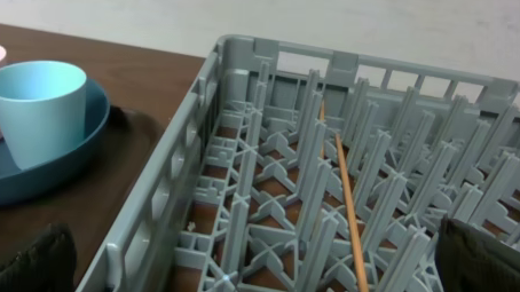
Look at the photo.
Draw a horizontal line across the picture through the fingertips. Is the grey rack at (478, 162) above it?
yes

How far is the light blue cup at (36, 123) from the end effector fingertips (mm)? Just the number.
255

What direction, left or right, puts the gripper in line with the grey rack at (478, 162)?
right

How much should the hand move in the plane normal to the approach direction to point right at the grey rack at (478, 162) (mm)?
right 266, down 155

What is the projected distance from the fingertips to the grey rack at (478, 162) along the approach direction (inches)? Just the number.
11.8

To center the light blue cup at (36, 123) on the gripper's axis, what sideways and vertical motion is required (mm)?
left 166, down 53

